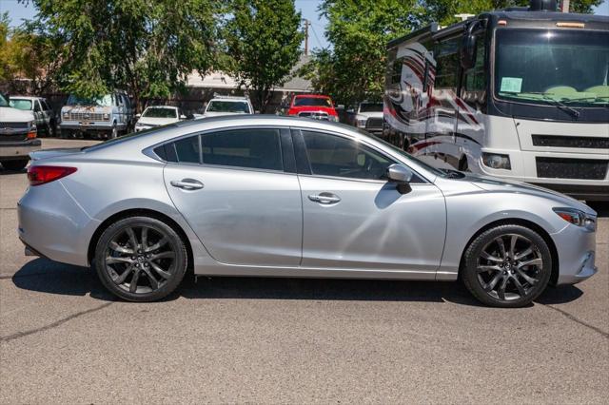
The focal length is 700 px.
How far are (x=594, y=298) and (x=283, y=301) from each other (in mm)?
2844

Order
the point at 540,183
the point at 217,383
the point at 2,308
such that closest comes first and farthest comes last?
the point at 217,383
the point at 2,308
the point at 540,183

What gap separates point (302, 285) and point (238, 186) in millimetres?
1323

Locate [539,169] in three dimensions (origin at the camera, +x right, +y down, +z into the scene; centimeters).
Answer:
(342, -48, 1016)

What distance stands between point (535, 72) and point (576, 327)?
5.61 m

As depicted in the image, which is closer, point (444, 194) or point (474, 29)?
point (444, 194)

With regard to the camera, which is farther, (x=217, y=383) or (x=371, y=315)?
(x=371, y=315)

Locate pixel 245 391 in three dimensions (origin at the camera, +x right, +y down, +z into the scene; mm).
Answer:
(-341, 1102, 4066)

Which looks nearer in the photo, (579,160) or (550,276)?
(550,276)

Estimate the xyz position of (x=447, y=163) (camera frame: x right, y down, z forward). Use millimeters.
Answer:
(2506, -691, 12195)

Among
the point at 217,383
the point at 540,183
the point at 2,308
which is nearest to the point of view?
the point at 217,383

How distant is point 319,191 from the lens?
567cm

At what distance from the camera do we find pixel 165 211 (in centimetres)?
562

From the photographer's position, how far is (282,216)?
5652 mm

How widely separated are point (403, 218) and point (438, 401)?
2.00 meters

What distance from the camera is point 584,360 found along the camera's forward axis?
473cm

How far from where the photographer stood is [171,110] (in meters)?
28.1

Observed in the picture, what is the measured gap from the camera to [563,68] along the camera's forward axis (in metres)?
10.1

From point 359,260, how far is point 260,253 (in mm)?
816

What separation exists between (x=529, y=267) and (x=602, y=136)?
5.01 meters

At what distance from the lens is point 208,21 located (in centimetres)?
3206

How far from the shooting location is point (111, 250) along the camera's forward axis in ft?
18.6

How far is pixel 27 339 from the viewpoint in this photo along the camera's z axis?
15.8ft
